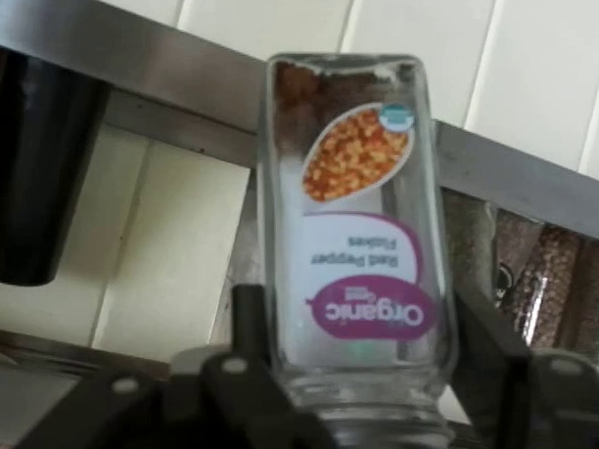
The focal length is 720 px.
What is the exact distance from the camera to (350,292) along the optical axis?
15.6cm

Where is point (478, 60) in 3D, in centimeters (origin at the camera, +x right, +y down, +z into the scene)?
(9.3, -8.7, 39.8)

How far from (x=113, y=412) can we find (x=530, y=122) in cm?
35.3

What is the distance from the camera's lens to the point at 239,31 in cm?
34.2

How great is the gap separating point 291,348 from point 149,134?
0.19 meters

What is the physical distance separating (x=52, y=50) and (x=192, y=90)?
4.8 cm

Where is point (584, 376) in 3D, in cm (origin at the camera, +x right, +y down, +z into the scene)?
(4.8, 2.6, 12.8)

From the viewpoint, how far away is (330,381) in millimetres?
152

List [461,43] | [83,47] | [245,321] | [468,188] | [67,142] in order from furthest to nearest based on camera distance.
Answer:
[461,43] → [468,188] → [67,142] → [83,47] → [245,321]

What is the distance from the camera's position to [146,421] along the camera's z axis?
0.11 m

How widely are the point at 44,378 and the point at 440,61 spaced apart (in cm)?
26.3

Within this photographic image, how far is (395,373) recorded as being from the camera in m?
0.15

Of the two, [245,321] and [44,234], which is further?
[44,234]

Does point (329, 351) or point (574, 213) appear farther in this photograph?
point (574, 213)

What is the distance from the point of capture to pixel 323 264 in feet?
0.52

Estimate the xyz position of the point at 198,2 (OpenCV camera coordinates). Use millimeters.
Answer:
(-47, -103, 333)

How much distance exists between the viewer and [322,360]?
15.3cm

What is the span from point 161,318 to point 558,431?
248 mm

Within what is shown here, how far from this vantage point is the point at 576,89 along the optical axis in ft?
1.40

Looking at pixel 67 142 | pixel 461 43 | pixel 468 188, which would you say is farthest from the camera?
pixel 461 43

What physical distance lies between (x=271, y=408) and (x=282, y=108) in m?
0.08

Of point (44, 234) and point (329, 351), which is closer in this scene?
point (329, 351)

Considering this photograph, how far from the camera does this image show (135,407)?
0.11m
